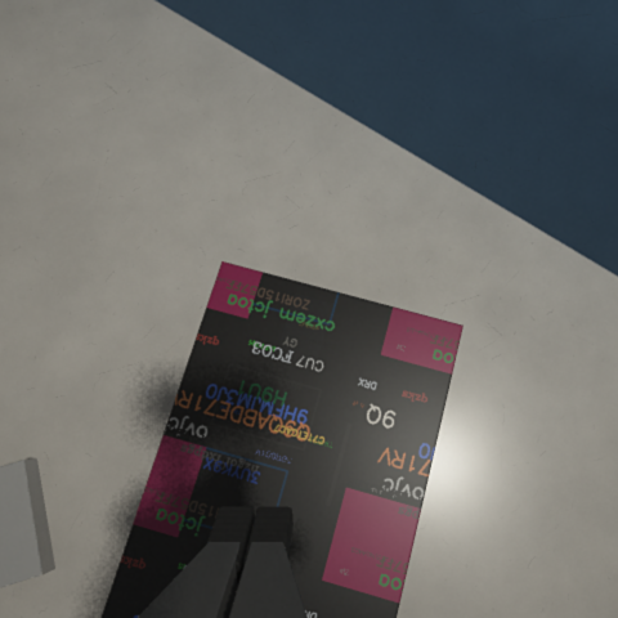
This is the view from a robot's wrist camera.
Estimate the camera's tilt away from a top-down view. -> 13 degrees.
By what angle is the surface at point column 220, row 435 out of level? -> 0 degrees.
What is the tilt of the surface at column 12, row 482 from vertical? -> 90 degrees.
